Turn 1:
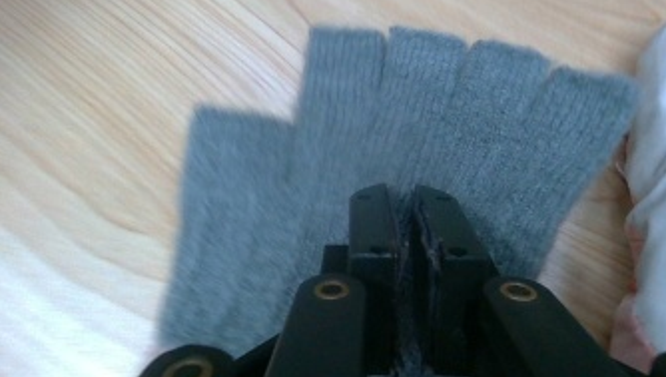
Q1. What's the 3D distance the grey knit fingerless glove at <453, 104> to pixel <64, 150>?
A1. Roughly 0.117 m

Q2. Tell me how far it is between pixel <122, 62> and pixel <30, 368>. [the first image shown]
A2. Roughly 0.095 m

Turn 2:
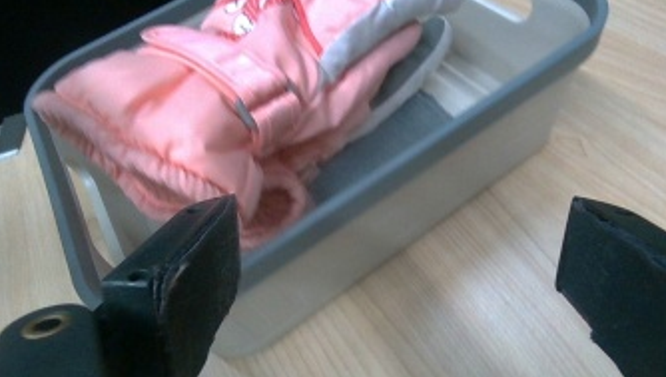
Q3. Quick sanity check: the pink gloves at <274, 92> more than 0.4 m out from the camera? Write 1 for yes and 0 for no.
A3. 0

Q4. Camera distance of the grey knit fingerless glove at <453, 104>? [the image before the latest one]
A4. Roughly 0.102 m

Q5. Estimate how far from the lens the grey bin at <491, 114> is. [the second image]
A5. Roughly 0.181 m

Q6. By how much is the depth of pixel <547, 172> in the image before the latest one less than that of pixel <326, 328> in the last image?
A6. 0.130 m

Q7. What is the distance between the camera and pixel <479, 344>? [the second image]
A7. Roughly 0.204 m

